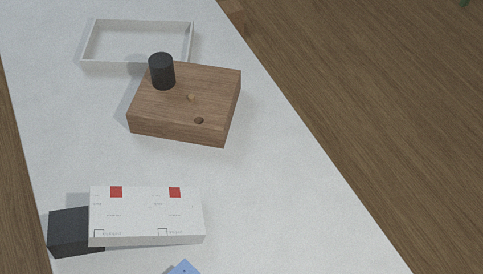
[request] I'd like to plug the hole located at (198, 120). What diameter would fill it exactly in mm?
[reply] 20
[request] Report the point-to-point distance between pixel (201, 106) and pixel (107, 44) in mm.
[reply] 371
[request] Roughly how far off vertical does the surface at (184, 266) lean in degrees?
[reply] 90
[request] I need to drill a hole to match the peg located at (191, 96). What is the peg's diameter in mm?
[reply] 14
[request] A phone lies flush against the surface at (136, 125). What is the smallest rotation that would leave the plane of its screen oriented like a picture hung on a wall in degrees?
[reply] 0
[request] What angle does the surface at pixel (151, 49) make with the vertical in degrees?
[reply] 90
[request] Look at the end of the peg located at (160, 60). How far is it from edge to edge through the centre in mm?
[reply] 53
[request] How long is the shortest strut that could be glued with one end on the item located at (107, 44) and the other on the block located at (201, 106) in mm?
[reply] 7
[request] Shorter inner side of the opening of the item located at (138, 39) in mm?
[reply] 153
